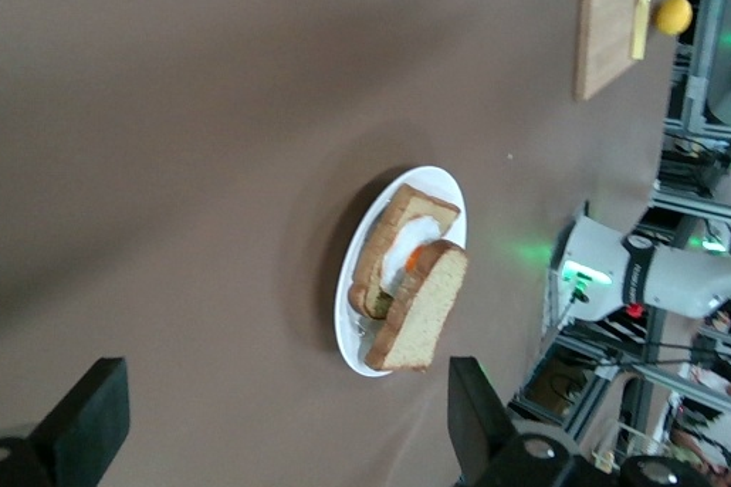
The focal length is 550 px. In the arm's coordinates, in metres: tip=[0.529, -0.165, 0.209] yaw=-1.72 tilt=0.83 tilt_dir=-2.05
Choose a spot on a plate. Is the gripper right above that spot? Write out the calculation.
Plate: pixel (358, 334)
Going straight down, the gripper lands at: (29, 193)
Gap right in the picture ≈ 0.265 m
Gap up in the picture ≈ -0.228 m
Picture right, in the arm's axes = (cos(yaw), sin(yaw)) = (cos(-1.72), sin(-1.72)) = (-0.149, -0.989)
Picture up, in the arm's axes = (-sin(yaw), cos(yaw)) = (0.989, -0.149)
Move = gap right * picture right + gap up * picture up = 0.265 * (-0.149, -0.989) + (-0.228) * (0.989, -0.149) = (-0.265, -0.228) m
New position = tip + move = (0.529, -0.165) + (-0.265, -0.228) = (0.264, -0.393) m
Length of the move = sqrt((-0.265)^2 + (-0.228)^2) = 0.350 m
Lined up (within 0.02 m)? 0.350 >= 0.02, so no
